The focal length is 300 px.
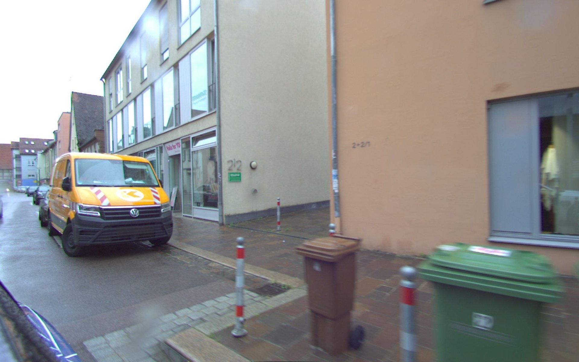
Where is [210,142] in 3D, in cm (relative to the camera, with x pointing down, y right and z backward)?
(-124, -256, -1033)

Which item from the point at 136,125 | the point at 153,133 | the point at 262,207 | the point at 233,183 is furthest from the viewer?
the point at 136,125

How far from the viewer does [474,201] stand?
16.5 ft

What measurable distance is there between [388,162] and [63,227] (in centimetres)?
702

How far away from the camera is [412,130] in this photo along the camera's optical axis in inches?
221

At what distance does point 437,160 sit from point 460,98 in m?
1.08

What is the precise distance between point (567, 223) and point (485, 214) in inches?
54.4

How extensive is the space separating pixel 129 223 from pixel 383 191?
16.9ft

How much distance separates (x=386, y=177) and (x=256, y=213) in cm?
549

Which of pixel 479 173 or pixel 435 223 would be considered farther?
pixel 435 223

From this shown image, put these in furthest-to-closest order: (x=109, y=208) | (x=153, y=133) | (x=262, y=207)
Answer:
(x=153, y=133)
(x=262, y=207)
(x=109, y=208)

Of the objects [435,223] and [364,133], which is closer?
[435,223]

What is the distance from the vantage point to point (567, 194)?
16.3ft

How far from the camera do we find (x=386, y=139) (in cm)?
592

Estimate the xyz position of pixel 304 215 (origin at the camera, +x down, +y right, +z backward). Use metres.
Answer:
(1.35, 0.78, -11.88)

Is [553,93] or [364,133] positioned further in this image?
[364,133]

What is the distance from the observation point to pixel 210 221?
10430mm

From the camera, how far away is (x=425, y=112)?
5.49 metres

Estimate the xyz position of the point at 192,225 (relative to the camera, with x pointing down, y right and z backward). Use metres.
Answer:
(1.68, -3.49, -11.40)

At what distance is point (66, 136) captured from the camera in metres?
44.4

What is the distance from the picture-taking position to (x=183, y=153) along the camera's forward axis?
12.6 meters

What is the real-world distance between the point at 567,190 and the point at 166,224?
7570 mm

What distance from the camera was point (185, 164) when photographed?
491 inches
